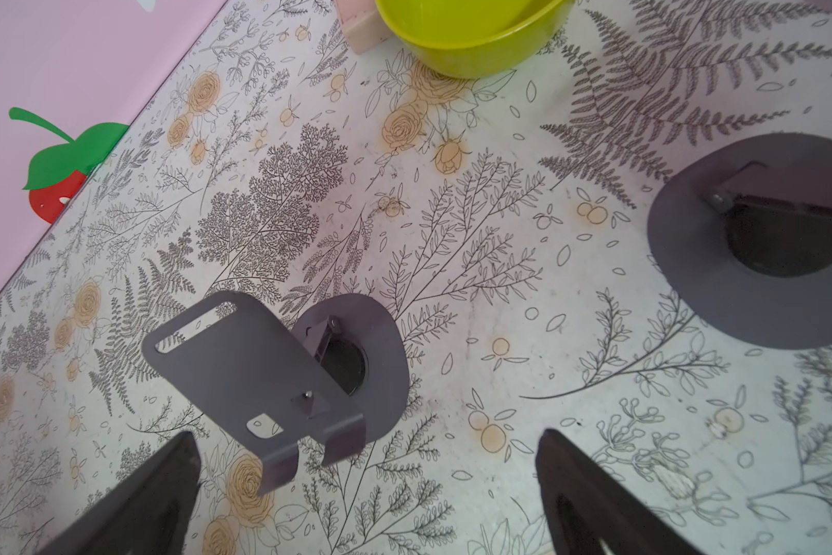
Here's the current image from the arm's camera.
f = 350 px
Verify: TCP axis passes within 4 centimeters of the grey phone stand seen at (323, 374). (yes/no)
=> Yes.
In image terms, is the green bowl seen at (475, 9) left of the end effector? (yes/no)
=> No.
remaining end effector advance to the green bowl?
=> About 18.9 centimeters.
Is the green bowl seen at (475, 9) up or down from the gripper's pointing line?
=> Up.
